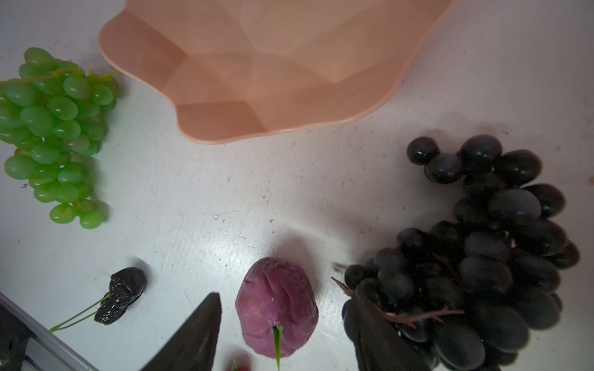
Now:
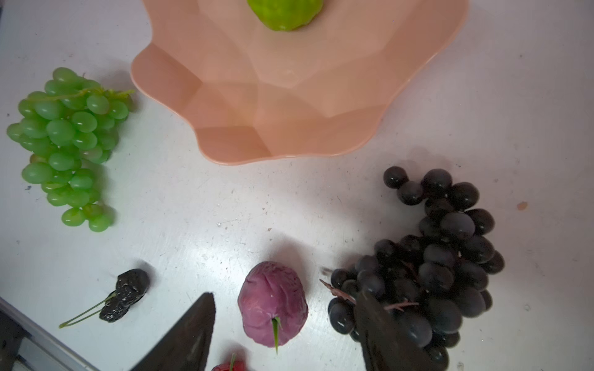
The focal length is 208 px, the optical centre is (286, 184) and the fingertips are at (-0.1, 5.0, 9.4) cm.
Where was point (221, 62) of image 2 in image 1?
[209, 31]
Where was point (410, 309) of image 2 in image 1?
[451, 318]
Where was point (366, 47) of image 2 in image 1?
out of view
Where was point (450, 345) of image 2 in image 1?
[505, 363]
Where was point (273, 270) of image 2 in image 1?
[274, 268]
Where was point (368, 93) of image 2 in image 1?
[385, 46]
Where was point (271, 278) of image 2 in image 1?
[272, 278]
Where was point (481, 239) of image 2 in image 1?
[547, 223]
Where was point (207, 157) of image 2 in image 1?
[189, 137]
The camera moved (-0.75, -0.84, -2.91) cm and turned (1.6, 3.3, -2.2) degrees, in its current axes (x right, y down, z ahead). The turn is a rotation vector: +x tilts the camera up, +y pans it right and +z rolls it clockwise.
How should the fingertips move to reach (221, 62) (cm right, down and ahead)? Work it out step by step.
Same point in image 1: (209, 31)
Lens distortion: small
Corrected for the turn = (209, 31) rotated by (-1.6, -3.3, 2.2) degrees = (203, 33)
Parallax in y = 33 − 62 = -29 px
Pixels from centre = 33 − 184 = -151 px
Depth = (focal length × move down − pixels from centre × move ahead) / parallax = (208 × (-0.84) − (-151) × (-2.91)) / (-29) = (-174.72 − 439.41) / (-29) = -614.13 / (-29) = 21.2 cm
Right of the camera ≈ -6.6 cm
Down from the camera ≈ -11.7 cm
Offset = (right, down, depth) − fingertips = (-6.6, -11.7, 21.2) − (-0.1, 5.0, 9.4) = (-6.5, -16.7, 11.8) cm
Is that point where the fingertips would close? no
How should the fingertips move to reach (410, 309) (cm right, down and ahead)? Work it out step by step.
Same point in image 1: (451, 318)
Lens distortion: small
Corrected for the turn = (451, 318) rotated by (-1.6, -3.3, 2.2) degrees = (430, 326)
Parallax in x = 430 − 410 = 20 px
Pixels from centre = 430 − 286 = 144 px
Depth = (focal length × move right − pixels from centre × move ahead) / parallax = (208 × (-0.75) − 144 × (-2.91)) / 20 = (-156 − (-419.04)) / 20 = 263.04 / 20 = 13.2 cm
Right of the camera ≈ 7.9 cm
Down from the camera ≈ 7.4 cm
Offset = (right, down, depth) − fingertips = (7.9, 7.4, 13.2) − (-0.1, 5.0, 9.4) = (8.0, 2.4, 3.8) cm
Is that point where the fingertips would close? no
